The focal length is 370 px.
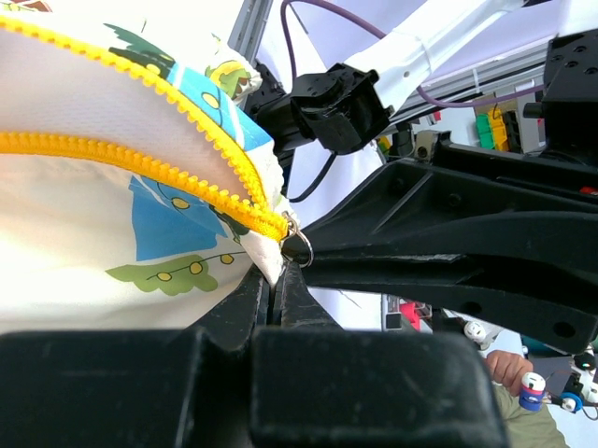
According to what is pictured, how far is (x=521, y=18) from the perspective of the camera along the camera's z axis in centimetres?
59.2

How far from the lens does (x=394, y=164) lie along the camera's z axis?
184mm

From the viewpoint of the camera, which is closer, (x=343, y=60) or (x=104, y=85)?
(x=104, y=85)

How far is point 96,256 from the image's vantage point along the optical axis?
172 millimetres

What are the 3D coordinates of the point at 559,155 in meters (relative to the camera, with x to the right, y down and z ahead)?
(0.142, -0.039, 0.193)

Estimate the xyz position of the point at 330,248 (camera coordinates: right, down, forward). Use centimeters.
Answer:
(1.5, 0.8, 14.7)

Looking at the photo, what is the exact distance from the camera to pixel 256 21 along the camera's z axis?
514 mm

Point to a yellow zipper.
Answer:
(139, 166)

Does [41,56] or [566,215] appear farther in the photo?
[566,215]

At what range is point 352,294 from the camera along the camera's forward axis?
0.637 meters

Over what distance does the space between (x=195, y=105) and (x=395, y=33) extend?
0.335 meters

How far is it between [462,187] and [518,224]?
0.100 feet

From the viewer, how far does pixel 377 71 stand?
14.08 inches

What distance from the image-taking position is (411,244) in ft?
0.472

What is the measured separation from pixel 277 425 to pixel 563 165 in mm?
170

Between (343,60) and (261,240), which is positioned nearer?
(261,240)

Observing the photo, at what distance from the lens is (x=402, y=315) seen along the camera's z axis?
0.761m

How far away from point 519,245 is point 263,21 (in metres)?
0.515
